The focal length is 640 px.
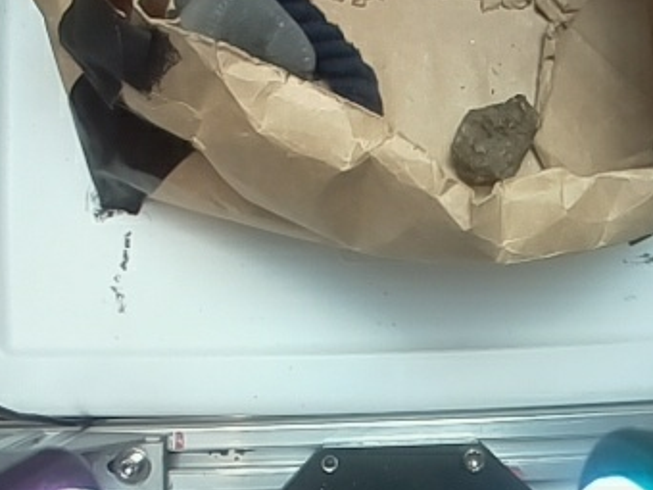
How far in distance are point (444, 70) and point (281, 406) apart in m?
0.17

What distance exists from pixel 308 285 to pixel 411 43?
0.12 meters

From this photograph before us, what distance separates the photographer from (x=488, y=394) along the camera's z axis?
0.28m

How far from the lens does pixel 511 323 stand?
0.29 m

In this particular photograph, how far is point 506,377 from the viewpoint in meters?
0.28

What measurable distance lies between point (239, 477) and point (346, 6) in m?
0.22

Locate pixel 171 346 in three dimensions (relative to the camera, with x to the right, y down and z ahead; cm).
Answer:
(-7.1, 4.7, 28.9)

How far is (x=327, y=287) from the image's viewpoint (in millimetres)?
290

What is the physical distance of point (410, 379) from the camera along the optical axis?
0.28 m

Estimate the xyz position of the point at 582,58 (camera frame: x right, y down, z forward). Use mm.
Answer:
(119, -87, 294)

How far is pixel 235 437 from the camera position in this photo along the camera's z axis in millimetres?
289

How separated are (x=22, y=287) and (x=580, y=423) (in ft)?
0.88

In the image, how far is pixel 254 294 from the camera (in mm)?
290

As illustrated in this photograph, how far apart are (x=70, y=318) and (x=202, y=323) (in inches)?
2.46

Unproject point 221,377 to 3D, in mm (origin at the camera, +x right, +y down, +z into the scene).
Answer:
(-48, 60, 287)

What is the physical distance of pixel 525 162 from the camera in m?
0.29

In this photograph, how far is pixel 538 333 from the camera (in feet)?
0.94

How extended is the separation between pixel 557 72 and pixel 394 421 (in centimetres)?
17.9
